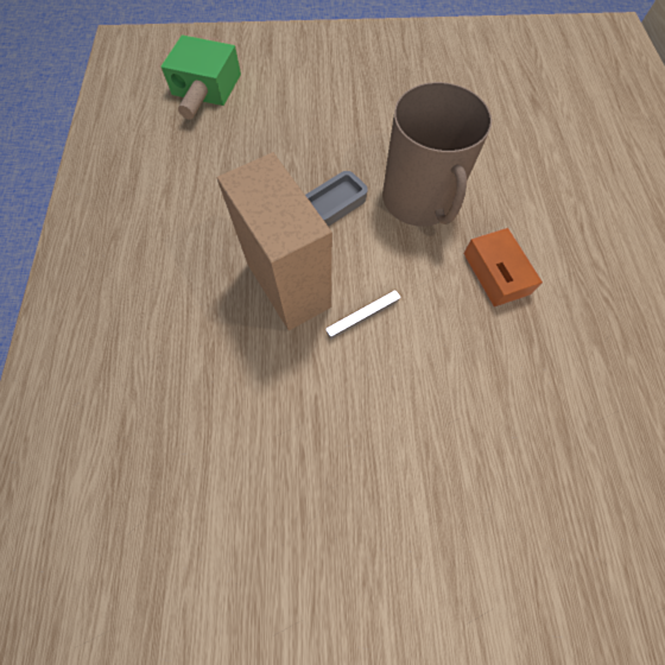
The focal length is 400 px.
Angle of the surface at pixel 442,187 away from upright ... 1°
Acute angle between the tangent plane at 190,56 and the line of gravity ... 90°
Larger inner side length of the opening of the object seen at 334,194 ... 65 mm
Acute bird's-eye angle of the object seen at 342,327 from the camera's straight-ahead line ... 58°
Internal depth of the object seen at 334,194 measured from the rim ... 10 mm
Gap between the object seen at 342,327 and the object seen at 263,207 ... 23 mm
